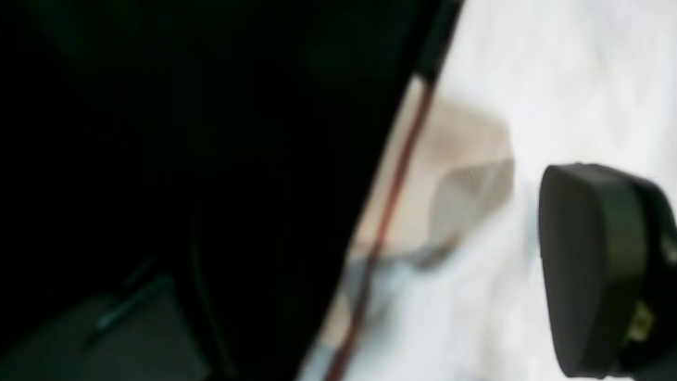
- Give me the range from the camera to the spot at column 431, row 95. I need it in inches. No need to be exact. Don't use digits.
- five inches
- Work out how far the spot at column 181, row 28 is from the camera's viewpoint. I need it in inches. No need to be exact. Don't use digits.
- five inches
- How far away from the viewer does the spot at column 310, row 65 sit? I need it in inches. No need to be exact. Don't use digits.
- five inches
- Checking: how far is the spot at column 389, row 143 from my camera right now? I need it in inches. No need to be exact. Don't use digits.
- five inches
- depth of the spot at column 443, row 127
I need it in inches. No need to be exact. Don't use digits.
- five inches
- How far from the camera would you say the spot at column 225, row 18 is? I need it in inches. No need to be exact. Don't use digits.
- five inches
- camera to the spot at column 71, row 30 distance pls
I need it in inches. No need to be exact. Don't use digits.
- five inches
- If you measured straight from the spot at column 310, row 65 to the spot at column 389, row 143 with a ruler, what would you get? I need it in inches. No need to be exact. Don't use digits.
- one inch
